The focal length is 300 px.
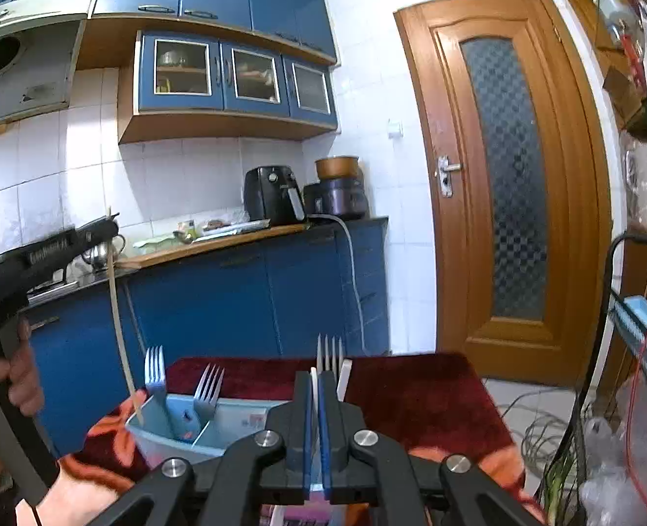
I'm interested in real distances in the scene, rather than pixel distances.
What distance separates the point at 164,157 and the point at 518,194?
59.99 inches

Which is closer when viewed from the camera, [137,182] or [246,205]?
[137,182]

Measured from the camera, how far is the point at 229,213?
1427mm

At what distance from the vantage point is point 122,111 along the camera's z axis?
89.6 cm

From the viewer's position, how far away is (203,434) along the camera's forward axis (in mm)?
218

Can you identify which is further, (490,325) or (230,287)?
(490,325)

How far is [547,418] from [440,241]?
3.007ft

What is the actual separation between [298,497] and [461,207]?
1.307 m

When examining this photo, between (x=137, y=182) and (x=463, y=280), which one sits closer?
(x=137, y=182)

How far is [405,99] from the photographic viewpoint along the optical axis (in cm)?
129.7

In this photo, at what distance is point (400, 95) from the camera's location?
4.289ft

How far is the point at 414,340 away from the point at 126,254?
58.43 inches

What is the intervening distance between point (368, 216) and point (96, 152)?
1.353 meters

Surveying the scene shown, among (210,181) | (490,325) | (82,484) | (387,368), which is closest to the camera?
(82,484)

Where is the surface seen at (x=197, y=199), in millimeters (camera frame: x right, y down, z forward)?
(-581, -311, 1296)

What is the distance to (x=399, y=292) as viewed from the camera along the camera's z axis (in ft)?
5.142

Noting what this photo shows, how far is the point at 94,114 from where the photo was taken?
891 millimetres

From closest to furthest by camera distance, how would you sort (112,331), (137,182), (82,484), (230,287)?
(82,484)
(112,331)
(230,287)
(137,182)

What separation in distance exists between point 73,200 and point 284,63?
3.760 feet

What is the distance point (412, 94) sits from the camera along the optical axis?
1.265 m

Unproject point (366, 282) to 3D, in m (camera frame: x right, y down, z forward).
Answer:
(0.209, 0.093, 1.445)

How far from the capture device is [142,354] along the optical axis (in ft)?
2.212

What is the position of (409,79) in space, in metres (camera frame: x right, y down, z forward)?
(0.426, -0.927, 1.253)
